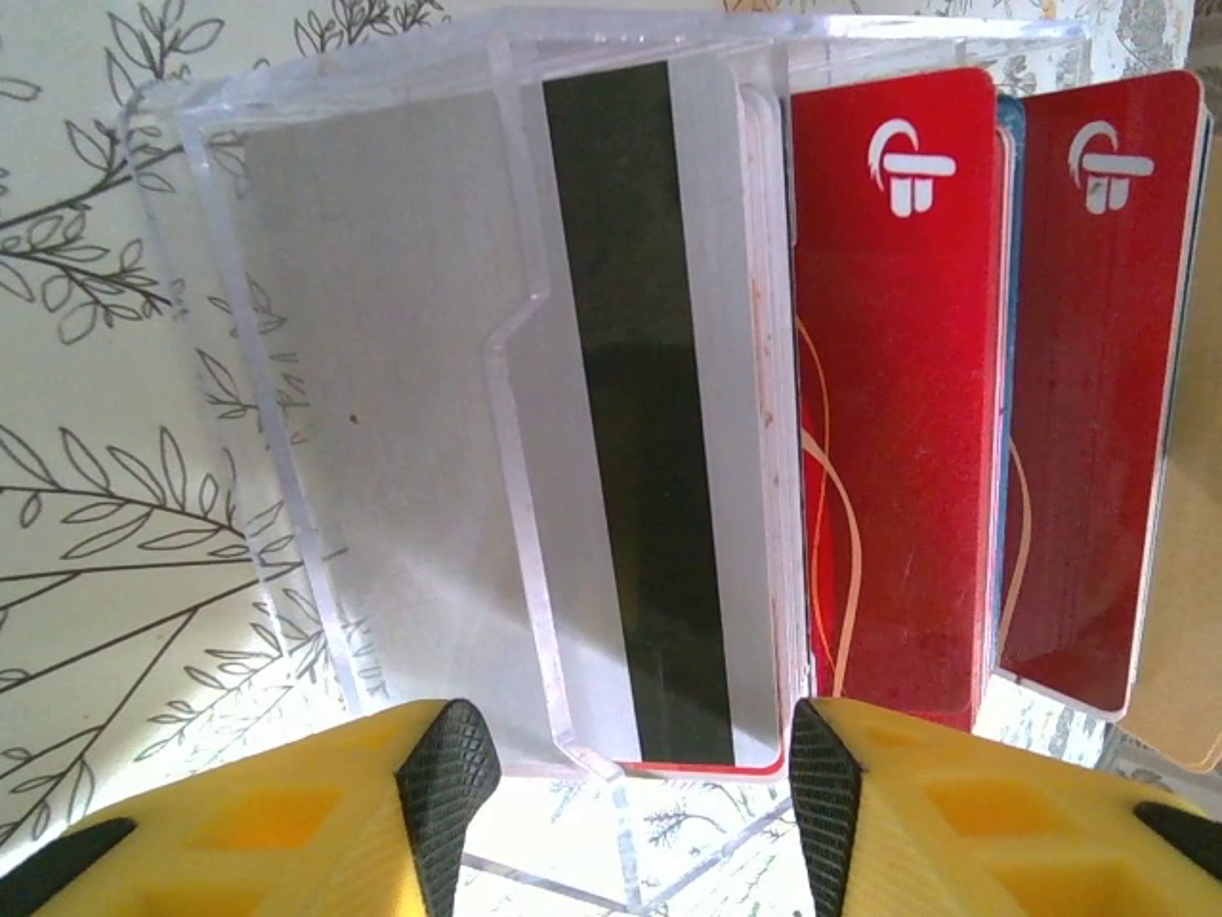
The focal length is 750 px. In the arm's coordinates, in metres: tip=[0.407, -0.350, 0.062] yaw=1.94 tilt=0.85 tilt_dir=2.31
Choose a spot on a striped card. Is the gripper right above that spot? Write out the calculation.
Striped card: at (640, 421)
Going straight down, the gripper lands at: (604, 718)
Gap right in the picture ≈ -0.002 m
Gap up in the picture ≈ 0.040 m
Picture right, in the arm's axes = (cos(yaw), sin(yaw)) = (cos(1.94), sin(1.94)) = (-0.361, 0.933)
Picture up, in the arm's axes = (-sin(yaw), cos(yaw)) = (-0.933, -0.361)
Move = gap right × picture right + gap up × picture up = -0.002 × (-0.361, 0.933) + 0.040 × (-0.933, -0.361) = (-0.037, -0.016) m
New position = tip + move = (0.407, -0.350) + (-0.037, -0.016) = (0.370, -0.366) m
Length of the move = √((-0.037)² + (-0.016)²) = 0.040 m
Lined up (within 0.02 m)? 0.040 ≥ 0.02, so no
